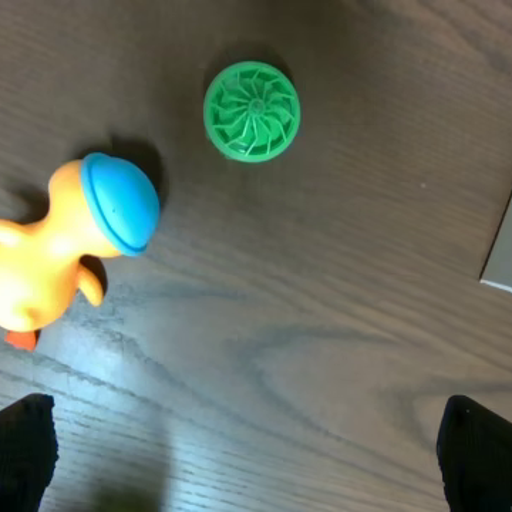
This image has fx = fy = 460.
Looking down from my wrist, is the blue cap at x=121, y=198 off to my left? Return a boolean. True
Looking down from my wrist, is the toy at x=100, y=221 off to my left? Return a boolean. True
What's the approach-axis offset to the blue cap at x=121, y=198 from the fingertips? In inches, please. The approach-axis offset between the TCP and the blue cap at x=121, y=198 is 5.3 in.
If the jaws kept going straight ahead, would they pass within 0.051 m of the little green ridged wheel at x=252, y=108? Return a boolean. True
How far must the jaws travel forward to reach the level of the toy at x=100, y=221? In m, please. The remaining forward travel before the fingers are even with the toy at x=100, y=221 is 0.127 m.
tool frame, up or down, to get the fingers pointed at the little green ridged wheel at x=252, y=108 In gripper coordinates, the vertical direction toward the little green ridged wheel at x=252, y=108 is up.
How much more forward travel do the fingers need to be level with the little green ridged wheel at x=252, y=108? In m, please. Along where the gripper points, the separation between its tips and the little green ridged wheel at x=252, y=108 is 0.177 m.
